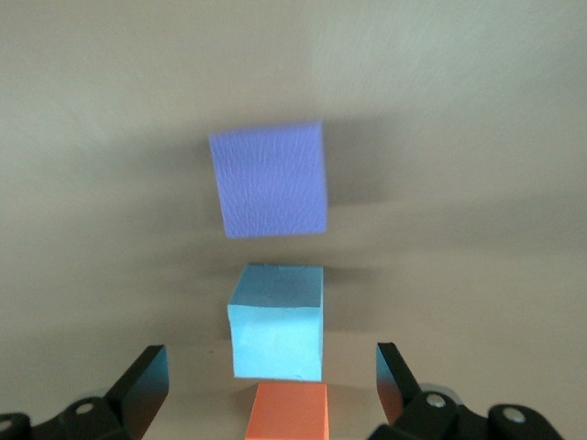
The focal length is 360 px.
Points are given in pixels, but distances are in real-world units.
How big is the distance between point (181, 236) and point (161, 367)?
0.489ft

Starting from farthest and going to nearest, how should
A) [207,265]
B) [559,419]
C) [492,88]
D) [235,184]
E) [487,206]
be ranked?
1. [559,419]
2. [207,265]
3. [487,206]
4. [492,88]
5. [235,184]

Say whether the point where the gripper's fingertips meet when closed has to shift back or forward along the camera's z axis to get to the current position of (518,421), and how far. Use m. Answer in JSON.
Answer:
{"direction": "back", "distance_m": 0.072}

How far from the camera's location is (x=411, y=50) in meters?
0.221

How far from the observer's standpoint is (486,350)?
0.962ft

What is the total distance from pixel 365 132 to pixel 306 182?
0.075m

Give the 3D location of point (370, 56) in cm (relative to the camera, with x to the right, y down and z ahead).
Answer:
(4.7, -10.5, 22.4)

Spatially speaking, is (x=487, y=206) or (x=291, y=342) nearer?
(x=291, y=342)

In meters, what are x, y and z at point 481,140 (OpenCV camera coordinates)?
(0.124, -0.054, 0.236)

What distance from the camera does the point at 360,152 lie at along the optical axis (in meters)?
0.246

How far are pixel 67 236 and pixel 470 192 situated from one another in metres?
0.316

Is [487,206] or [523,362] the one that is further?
[523,362]

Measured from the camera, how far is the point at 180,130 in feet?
0.825

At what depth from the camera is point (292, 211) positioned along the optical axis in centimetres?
20.0

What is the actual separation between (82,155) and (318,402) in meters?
0.278

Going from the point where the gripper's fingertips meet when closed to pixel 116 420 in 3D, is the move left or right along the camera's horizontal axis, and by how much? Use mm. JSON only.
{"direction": "left", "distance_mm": 39}

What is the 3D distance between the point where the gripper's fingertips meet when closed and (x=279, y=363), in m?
0.077

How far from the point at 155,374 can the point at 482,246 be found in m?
0.234

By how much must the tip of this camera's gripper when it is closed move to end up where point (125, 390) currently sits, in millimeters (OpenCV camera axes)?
(-45, -5, -49)

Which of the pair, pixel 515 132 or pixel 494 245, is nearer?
pixel 515 132

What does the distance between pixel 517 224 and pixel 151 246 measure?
10.99 inches

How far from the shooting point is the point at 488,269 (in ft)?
0.879

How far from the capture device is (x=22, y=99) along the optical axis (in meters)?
0.254

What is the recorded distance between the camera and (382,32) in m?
0.219

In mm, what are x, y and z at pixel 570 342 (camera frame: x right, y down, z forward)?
(221, 98, 284)

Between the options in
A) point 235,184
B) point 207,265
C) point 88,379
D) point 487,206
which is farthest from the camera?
point 88,379

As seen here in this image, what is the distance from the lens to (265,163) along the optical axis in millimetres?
192
